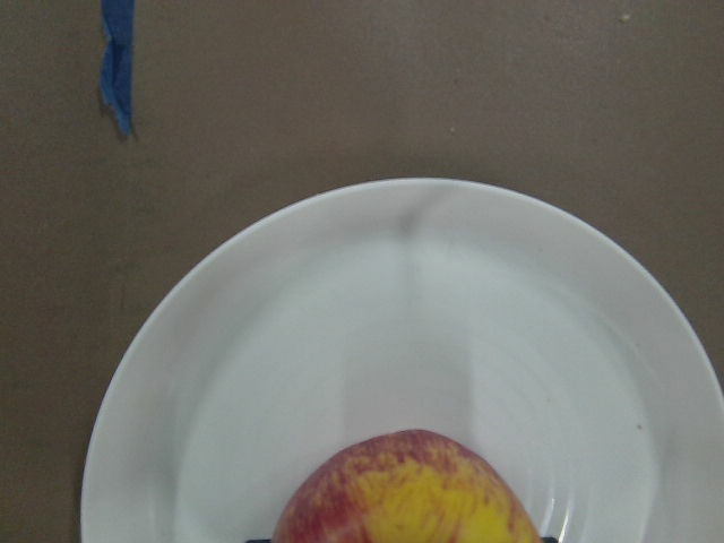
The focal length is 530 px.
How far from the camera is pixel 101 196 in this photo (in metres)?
0.16

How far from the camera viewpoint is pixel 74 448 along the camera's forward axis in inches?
6.13

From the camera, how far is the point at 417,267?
0.516 feet

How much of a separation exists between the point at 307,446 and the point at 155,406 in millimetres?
45

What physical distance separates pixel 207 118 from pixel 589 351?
0.445 ft

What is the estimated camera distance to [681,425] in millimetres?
155

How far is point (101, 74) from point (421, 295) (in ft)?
0.38

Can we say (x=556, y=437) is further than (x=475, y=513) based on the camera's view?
Yes

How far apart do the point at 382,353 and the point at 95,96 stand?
11.5 cm

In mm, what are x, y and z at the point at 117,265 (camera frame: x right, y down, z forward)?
(-73, -3, 157)

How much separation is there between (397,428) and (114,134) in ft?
0.40

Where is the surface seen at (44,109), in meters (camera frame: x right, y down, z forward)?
(-0.095, -0.049, 0.156)

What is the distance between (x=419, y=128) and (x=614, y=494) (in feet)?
0.42

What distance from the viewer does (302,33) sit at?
0.16 meters

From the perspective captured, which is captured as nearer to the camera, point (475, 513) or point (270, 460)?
point (475, 513)

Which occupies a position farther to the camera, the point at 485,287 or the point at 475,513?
the point at 485,287

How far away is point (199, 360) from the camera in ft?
0.49

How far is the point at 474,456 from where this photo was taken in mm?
134

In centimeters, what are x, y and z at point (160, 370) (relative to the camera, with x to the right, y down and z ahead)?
(-5.5, 2.6, 14.4)

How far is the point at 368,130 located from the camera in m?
0.16

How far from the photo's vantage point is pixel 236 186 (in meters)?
0.16
